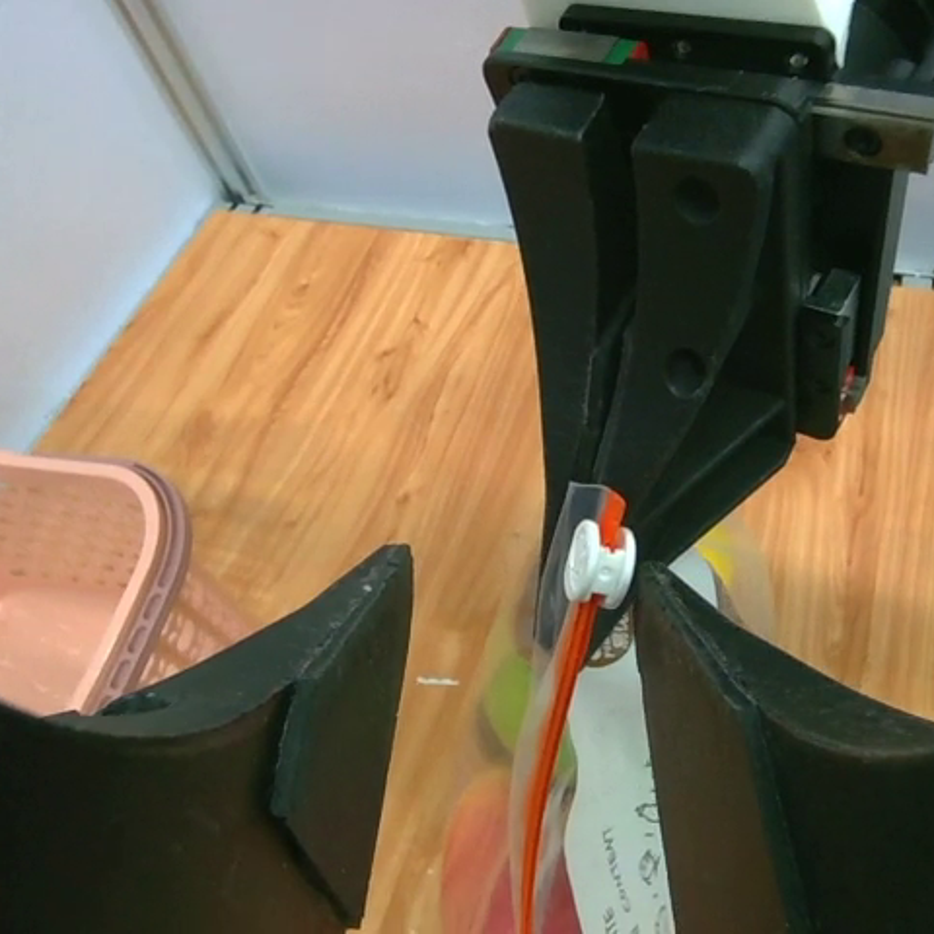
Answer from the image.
> How far does the camera sit from the white slider at pixel <600, 573>? Answer in a sentence.
In this image, the depth of the white slider at pixel <600, 573> is roughly 6.0 in.
> Does the orange zip strip at pixel <613, 510> appear on the left or right relative to the tool tip? Answer in a sentence.
To grasp the orange zip strip at pixel <613, 510>, the jaws have to slide right.
> How far forward along the approach axis does the orange zip strip at pixel <613, 510> sit relative to the gripper's fingertips? Answer in a sentence.
Projected onto the approach axis, the distance from the fingertips to the orange zip strip at pixel <613, 510> comes to 0.5 in.
> With respect to the gripper, is the white slider at pixel <600, 573> located on the left or on the right? Answer in a sentence.
Relative to my fingers, the white slider at pixel <600, 573> is on my right.
